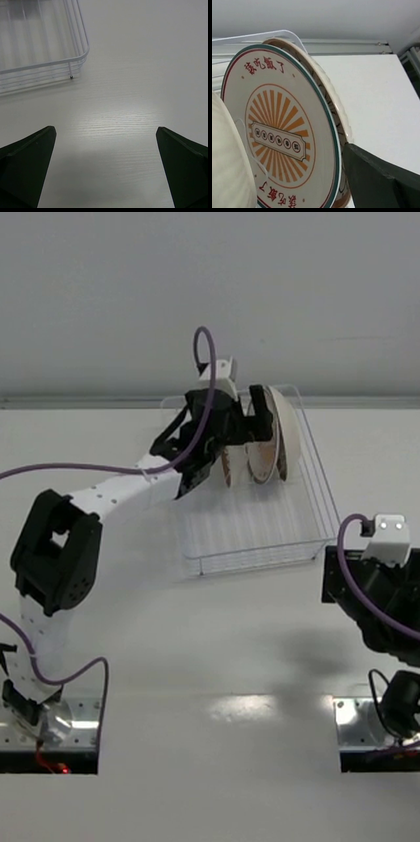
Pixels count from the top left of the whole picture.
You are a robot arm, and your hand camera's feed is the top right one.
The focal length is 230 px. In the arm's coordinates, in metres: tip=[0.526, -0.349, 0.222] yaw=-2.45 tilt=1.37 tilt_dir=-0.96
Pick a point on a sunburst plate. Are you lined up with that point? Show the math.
Sunburst plate: at (282, 138)
Spot straight below the gripper: (226, 197)
Offset right in the picture ≈ 0.039 m
Offset up in the picture ≈ 0.049 m
Picture right, in the arm's axes = (cos(yaw), sin(yaw)) = (cos(-2.45), sin(-2.45)) = (-0.770, -0.638)
Picture up, in the arm's axes = (-sin(yaw), cos(yaw)) = (0.638, -0.770)
Move = offset right × picture right + offset up × picture up = 0.039 × (-0.770, -0.638) + 0.049 × (0.638, -0.770) = (0.001, -0.063) m
Goal = tip + move = (0.526, -0.349) + (0.001, -0.063) = (0.527, -0.412) m
Length of the move = √(0.001² + (-0.063)²) = 0.063 m
Lined up (within 0.02 m)? 0.063 ≥ 0.02, so no
